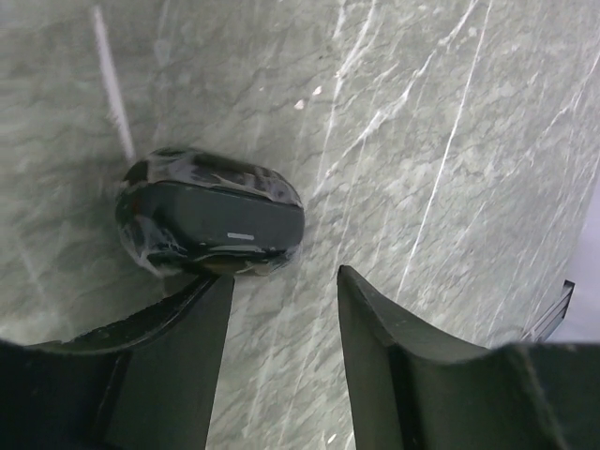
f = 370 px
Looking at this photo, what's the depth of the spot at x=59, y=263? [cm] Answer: about 11.2 centimetres
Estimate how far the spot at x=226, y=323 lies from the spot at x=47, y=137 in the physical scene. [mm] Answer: about 86 millimetres
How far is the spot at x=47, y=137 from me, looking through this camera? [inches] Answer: about 3.9 inches
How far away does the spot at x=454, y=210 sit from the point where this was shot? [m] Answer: about 0.264 metres
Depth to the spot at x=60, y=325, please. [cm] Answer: about 11.8 centimetres
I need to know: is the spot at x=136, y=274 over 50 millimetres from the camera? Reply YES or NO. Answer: YES
